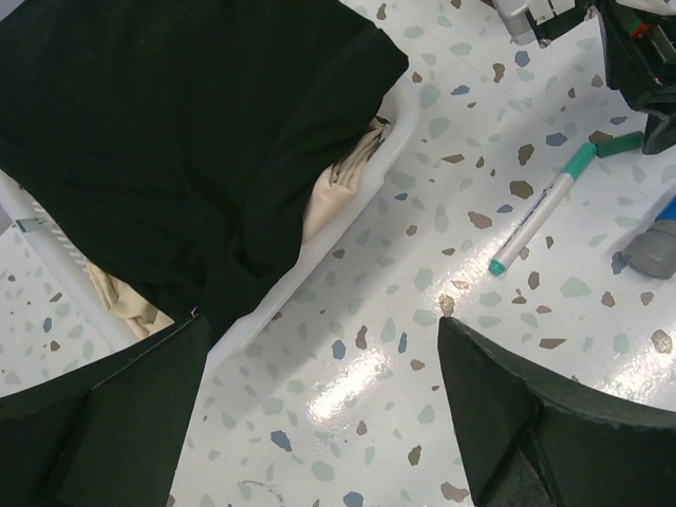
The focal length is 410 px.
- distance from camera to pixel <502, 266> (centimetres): 31.3
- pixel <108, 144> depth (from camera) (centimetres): 26.8
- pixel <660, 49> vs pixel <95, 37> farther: pixel <95, 37>
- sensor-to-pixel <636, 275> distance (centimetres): 29.4
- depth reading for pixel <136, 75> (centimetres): 26.3
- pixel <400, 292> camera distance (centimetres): 34.0
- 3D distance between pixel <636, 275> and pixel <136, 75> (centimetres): 37.0
